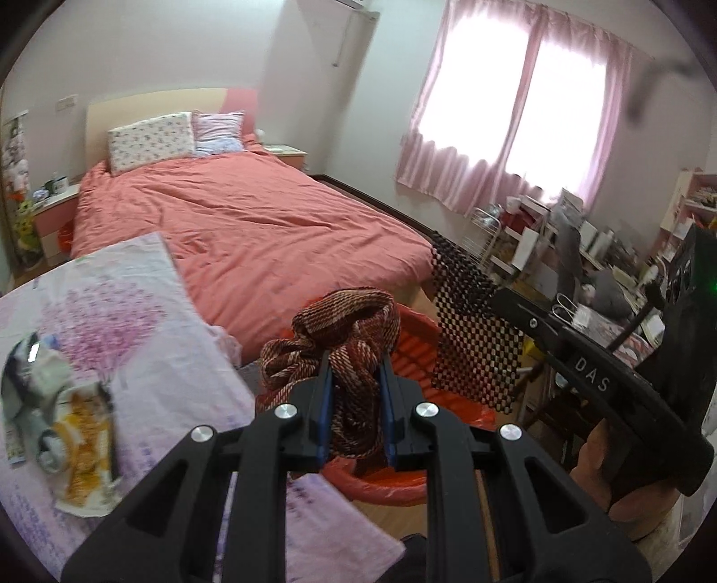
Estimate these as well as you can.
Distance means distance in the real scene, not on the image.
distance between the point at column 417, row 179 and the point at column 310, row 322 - 2.54 metres
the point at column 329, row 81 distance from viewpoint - 2.29 metres
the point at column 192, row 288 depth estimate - 0.62 metres
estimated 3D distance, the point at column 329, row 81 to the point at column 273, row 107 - 0.73 metres
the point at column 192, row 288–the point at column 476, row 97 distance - 2.41 metres
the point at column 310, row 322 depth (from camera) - 0.13 metres
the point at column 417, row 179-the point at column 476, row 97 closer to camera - the point at column 476, row 97
